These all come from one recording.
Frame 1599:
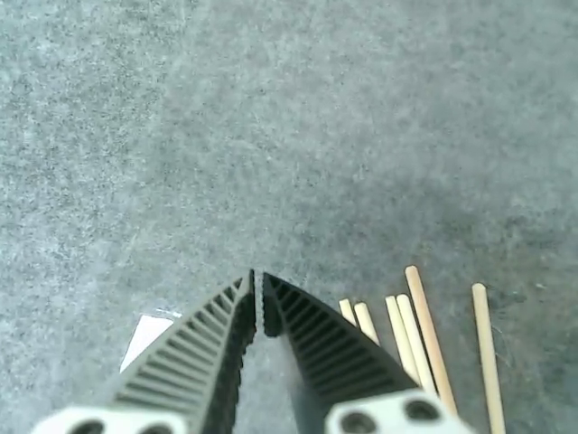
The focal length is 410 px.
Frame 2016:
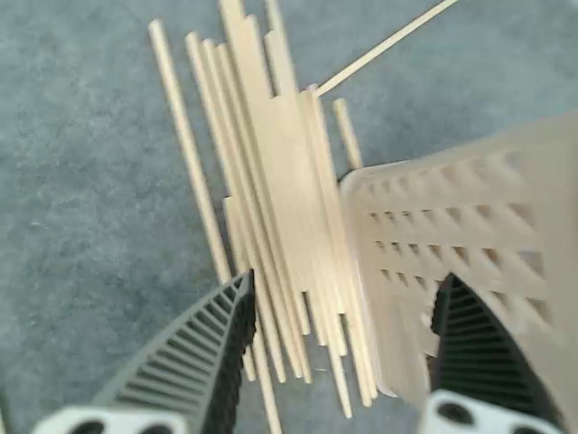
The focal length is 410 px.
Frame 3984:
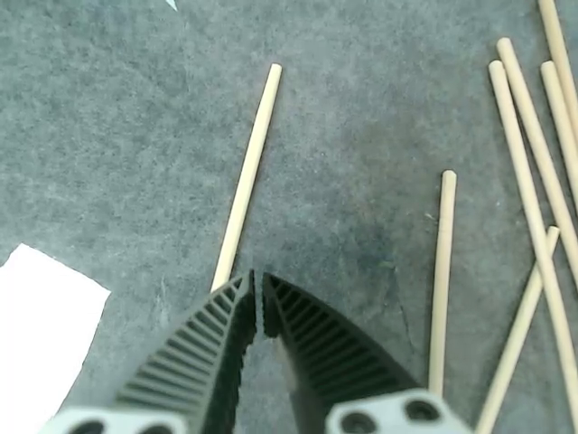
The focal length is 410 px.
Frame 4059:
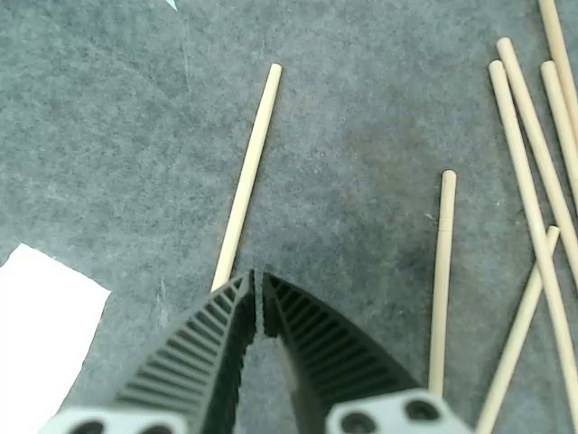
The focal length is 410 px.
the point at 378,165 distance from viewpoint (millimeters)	172
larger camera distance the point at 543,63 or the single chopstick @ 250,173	point at 543,63
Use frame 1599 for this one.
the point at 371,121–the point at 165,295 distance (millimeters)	129
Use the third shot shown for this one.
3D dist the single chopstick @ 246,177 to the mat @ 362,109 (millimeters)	57
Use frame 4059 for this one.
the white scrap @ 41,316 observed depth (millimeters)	147
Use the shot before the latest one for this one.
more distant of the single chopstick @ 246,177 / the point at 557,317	point at 557,317
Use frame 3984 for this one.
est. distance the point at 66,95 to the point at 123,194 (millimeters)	41
